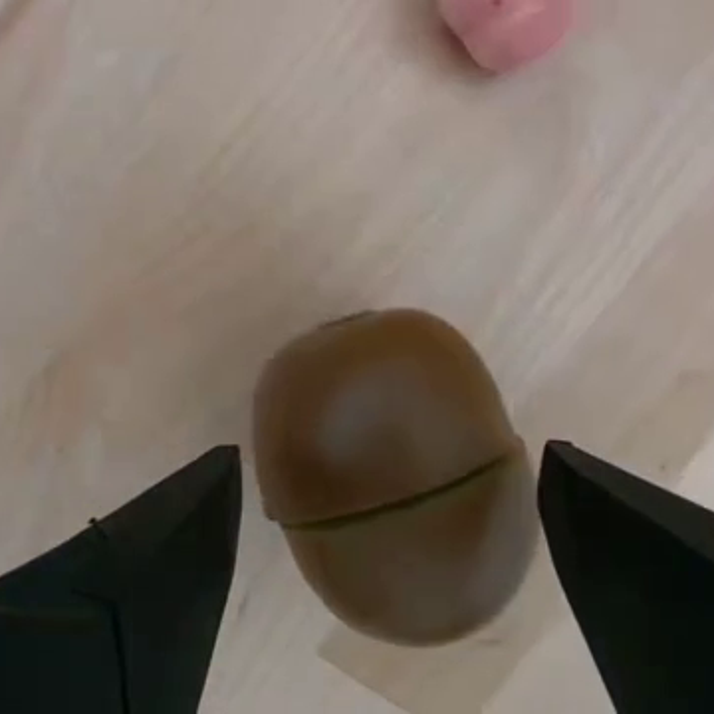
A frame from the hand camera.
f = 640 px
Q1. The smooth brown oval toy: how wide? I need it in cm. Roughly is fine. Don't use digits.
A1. Five centimetres.

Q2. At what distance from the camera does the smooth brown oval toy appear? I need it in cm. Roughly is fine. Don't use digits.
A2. Eleven centimetres.

